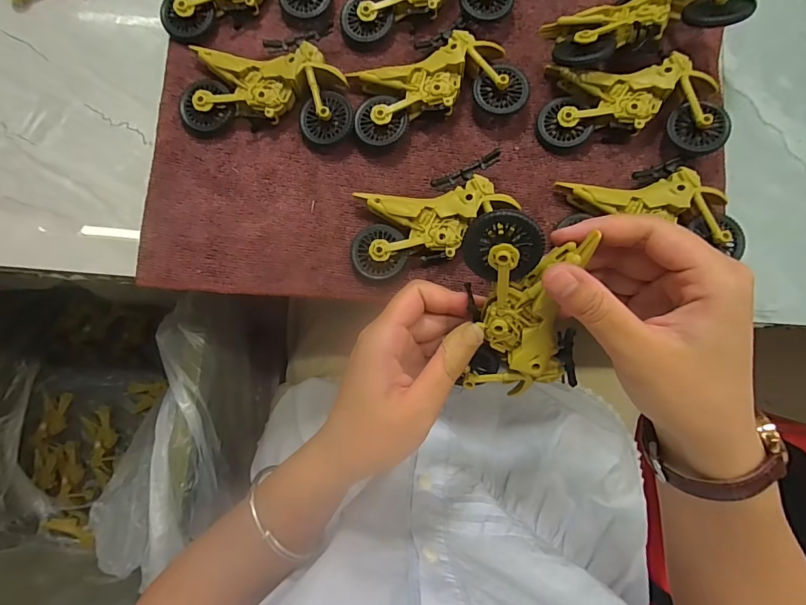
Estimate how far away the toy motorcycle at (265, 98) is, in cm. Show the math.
Endpoints: (180, 99), (352, 110)
Physical size ~ 11.6 cm
Apparent size = sqrt((352 - 180)**2 + (110 - 99)**2) = 172 px
Focal length ~ 410 px
Distance from the camera = focal length * physical size / apparent size = 410 * 11.6 / 172 = 27.7 cm
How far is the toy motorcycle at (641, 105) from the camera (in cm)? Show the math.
Endpoints: (537, 116), (731, 122)
Physical size ~ 12.9 cm
Apparent size = sqrt((731 - 537)**2 + (122 - 116)**2) = 194 px
Distance from the camera = focal length * physical size / apparent size = 410 * 12.9 / 194 = 27.3 cm
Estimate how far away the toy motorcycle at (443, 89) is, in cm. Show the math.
Endpoints: (354, 125), (527, 80)
Physical size ~ 12.1 cm
Apparent size = sqrt((527 - 354)**2 + (125 - 80)**2) = 179 px
Distance from the camera = focal length * physical size / apparent size = 410 * 12.1 / 179 = 27.7 cm
